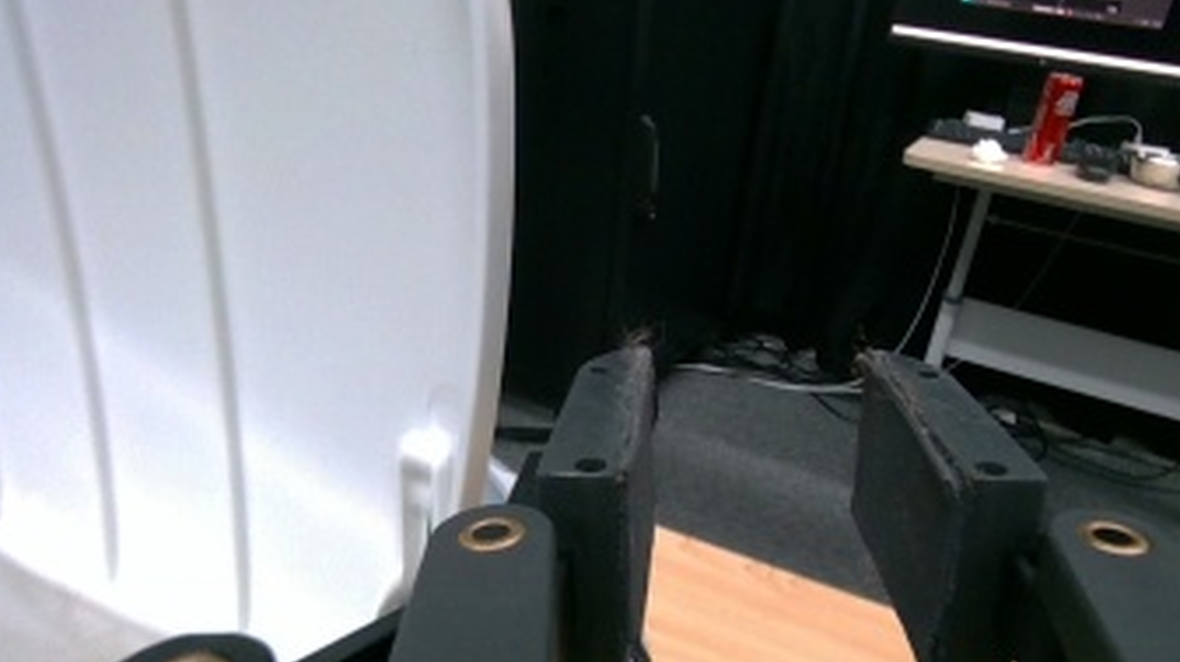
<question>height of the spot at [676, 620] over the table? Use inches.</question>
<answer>Its height is 0.0 inches.</answer>
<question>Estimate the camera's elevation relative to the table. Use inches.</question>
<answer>It's 12.8 inches up.</answer>
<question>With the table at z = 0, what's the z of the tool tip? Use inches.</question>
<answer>The drop is 10.6 inches.</answer>
